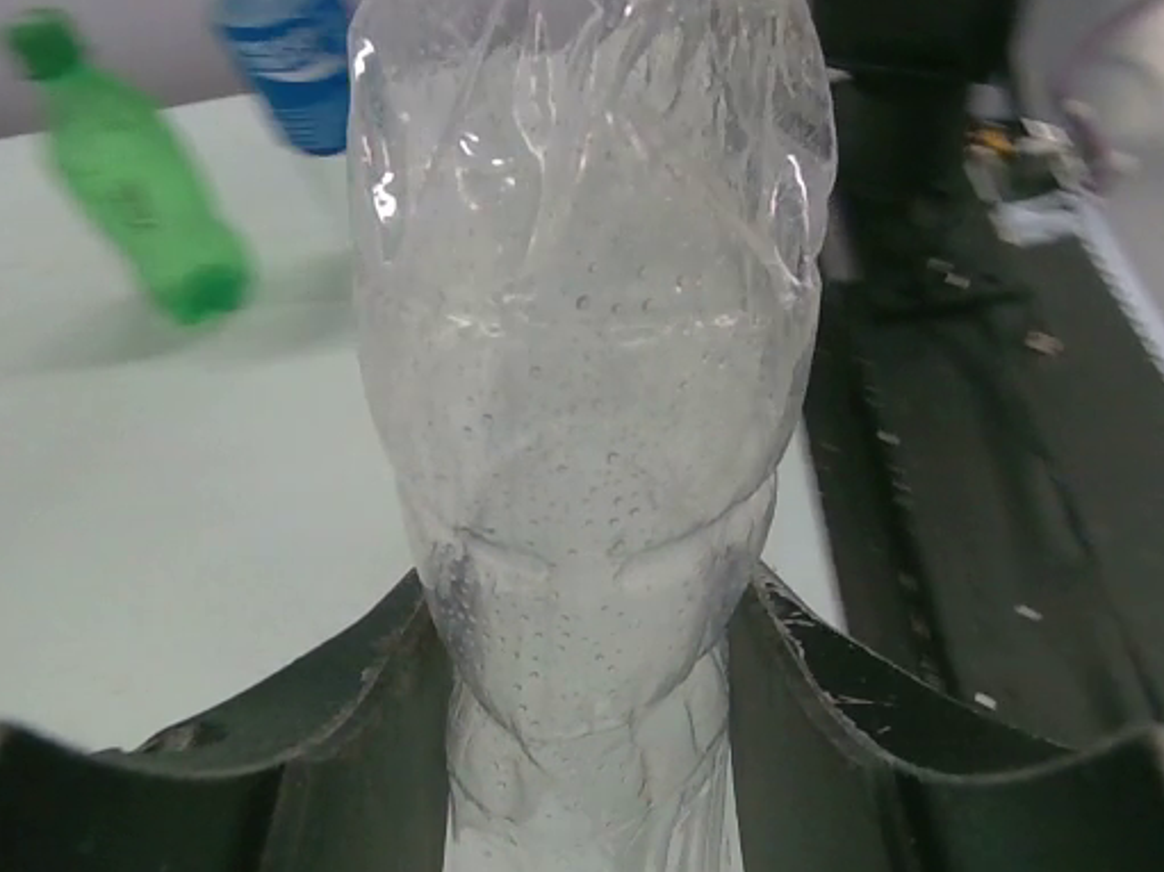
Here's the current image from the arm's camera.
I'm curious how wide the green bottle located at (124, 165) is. approx. 5.4 centimetres
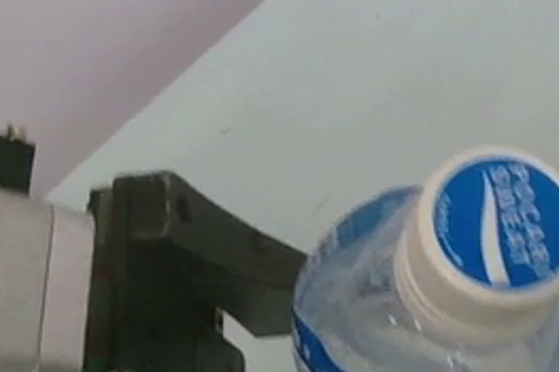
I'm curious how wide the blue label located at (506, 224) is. approx. 2.4 centimetres
